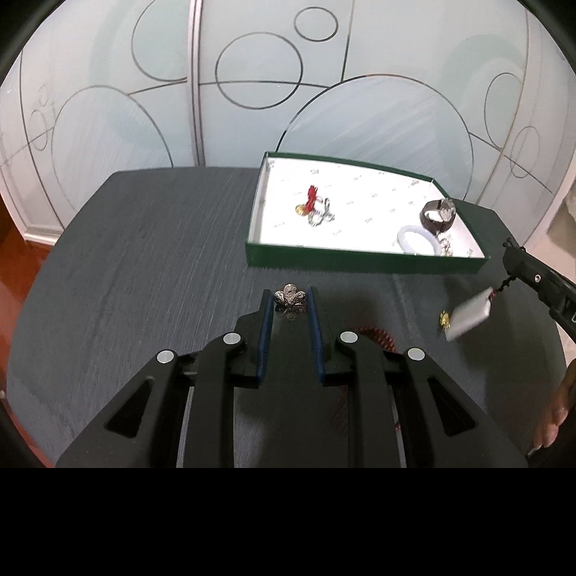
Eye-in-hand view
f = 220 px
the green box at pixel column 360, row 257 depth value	8.4 inches
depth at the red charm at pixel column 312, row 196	11.8 inches
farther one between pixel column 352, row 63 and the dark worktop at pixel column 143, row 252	pixel column 352, row 63
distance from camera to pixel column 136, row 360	5.5 inches
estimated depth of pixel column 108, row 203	10.9 inches
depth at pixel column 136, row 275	7.8 inches
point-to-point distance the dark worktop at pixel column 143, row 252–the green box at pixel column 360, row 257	9.6 inches
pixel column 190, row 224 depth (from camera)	10.2 inches
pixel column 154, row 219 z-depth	10.3 inches
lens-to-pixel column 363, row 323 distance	7.5 inches
